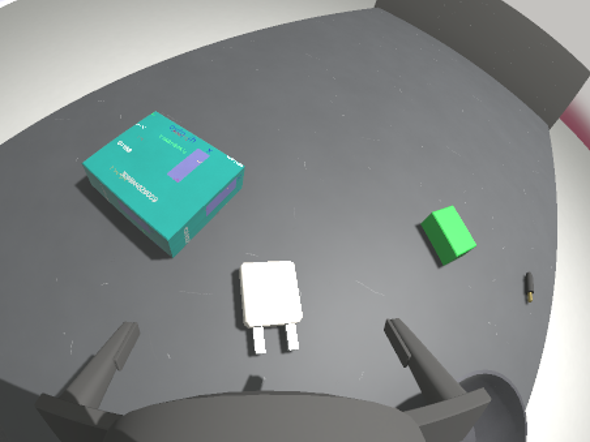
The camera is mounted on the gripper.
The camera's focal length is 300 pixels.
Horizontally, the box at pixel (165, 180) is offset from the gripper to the left.
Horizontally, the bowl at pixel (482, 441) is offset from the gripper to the right.
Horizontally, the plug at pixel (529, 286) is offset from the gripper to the right.
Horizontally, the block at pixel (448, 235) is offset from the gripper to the right.
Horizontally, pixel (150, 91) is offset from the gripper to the left.
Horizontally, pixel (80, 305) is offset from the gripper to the left.
